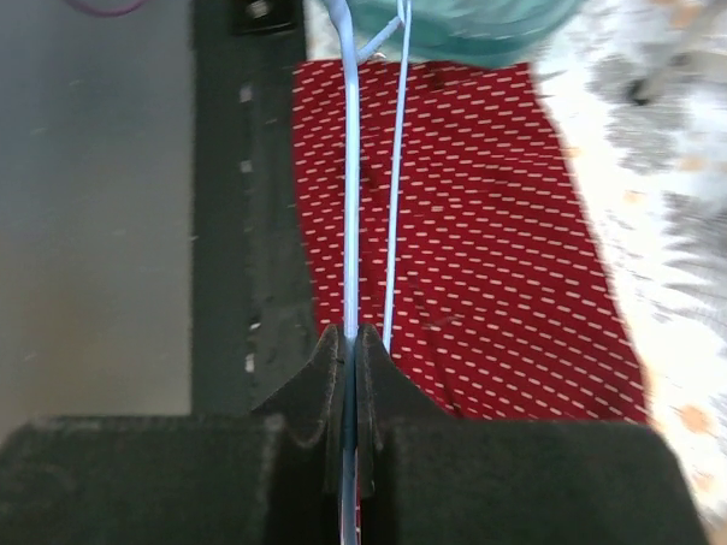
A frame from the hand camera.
Comparing the point at (190, 52) with the point at (555, 153), the nearer to the camera is the point at (555, 153).
The distance between the lens and the point at (195, 273) is 42.8 cm.
In this image, the depth of the point at (427, 119) is roughly 40.9 cm.
